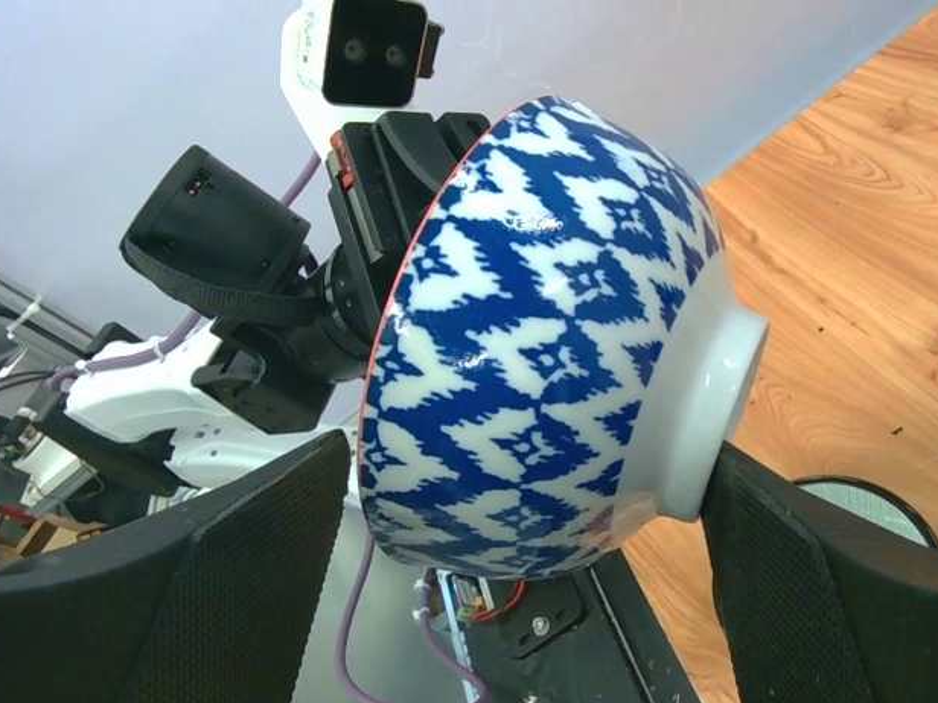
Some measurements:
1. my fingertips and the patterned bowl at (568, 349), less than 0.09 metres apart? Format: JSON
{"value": true}
